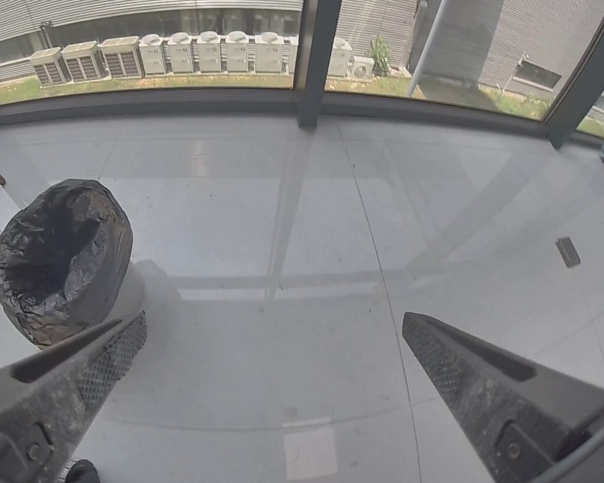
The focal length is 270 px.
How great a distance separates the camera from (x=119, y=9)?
53.6 cm

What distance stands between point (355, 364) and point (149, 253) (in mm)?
533

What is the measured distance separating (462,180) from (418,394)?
27.89 inches

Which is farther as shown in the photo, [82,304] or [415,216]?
[415,216]

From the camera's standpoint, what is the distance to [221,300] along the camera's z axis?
0.590 meters

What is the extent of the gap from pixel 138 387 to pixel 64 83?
1089mm

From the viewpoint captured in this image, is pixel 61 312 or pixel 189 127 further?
pixel 189 127

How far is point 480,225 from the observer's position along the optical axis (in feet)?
2.606

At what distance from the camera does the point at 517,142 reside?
1.077 metres

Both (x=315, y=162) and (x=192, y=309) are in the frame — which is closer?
(x=192, y=309)

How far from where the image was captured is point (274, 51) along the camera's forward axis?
769 mm

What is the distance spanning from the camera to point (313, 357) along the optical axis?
1.855 ft

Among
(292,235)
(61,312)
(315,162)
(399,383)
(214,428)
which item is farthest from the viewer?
(315,162)

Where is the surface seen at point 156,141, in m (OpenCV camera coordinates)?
(-0.476, -0.315, 0.767)

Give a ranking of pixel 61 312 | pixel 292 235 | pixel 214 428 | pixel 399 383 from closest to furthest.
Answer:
1. pixel 61 312
2. pixel 214 428
3. pixel 399 383
4. pixel 292 235

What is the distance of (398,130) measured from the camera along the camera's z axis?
95.5cm

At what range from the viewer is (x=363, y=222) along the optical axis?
29.02 inches

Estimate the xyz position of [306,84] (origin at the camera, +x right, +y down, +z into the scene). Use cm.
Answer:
(2.0, -47.4, 73.9)

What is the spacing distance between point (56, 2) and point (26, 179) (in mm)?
611

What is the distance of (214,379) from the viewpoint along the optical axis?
515 mm

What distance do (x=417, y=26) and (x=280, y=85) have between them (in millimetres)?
554

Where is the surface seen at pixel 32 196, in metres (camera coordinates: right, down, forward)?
(-0.829, -0.095, 0.594)

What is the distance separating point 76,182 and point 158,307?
0.315 meters
